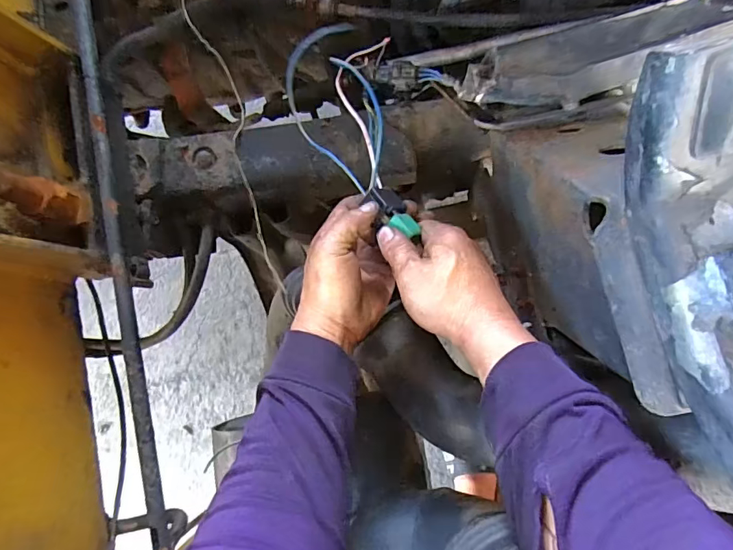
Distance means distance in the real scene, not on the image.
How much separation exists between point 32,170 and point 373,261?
313mm

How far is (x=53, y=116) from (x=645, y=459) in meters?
0.540

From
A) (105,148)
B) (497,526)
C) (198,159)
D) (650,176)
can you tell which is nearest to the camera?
(650,176)

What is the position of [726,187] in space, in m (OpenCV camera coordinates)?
(0.175, -0.042, 0.228)

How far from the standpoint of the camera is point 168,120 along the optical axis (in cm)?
70.8

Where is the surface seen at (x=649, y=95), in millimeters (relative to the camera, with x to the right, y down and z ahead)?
(129, -82, 215)

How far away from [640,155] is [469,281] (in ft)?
0.483

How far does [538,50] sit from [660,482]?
336 mm

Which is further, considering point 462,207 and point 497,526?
point 462,207

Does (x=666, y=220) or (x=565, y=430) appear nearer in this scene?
(x=666, y=220)

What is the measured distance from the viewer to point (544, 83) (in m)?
0.396

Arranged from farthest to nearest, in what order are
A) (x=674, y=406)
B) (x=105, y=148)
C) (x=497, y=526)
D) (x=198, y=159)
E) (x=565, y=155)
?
(x=198, y=159)
(x=105, y=148)
(x=565, y=155)
(x=497, y=526)
(x=674, y=406)

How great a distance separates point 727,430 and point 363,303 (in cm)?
26.4

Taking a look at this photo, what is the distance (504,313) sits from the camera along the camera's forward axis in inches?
13.40

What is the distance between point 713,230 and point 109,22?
73.9cm

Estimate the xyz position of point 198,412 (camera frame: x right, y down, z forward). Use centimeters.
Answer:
(-41.0, 33.6, 114.4)

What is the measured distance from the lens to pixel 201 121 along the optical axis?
67.2 centimetres

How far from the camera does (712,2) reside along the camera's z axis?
35.6 cm

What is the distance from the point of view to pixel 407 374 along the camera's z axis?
0.449 metres

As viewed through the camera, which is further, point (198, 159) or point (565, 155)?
point (198, 159)

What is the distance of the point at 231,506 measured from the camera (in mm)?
313

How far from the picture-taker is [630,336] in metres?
0.263

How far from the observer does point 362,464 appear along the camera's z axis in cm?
45.6
